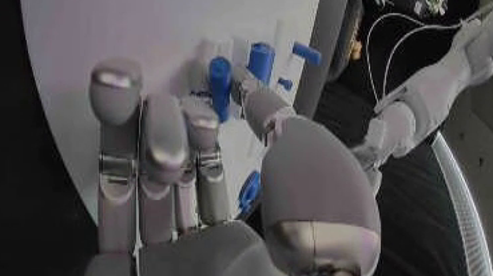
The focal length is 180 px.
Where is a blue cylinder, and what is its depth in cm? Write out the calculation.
Position in the image: (261, 56)
Opposite edges: (248, 60), (272, 65)
Size in the image = sqrt((272 - 248)**2 + (65 - 60)**2) = 25 px
True size ~ 2.2 cm
Distance from the camera = focal length * true size / size in the image = 180 * 2.2 / 25 = 15.8 cm
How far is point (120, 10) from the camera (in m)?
0.080
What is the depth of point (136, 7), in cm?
8.6
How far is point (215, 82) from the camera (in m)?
0.127
